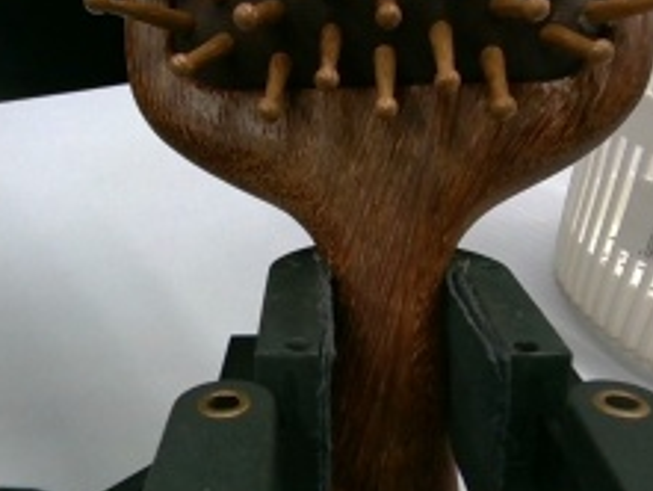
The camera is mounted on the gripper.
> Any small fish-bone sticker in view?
No.
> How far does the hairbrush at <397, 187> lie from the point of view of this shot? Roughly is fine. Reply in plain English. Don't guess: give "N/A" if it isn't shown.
The photo places the hairbrush at <397, 187> at a depth of 3 inches.
